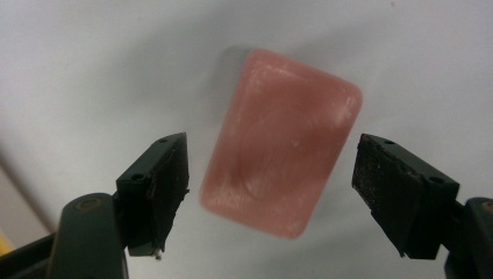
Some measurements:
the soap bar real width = 2 inches
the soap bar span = 3 inches
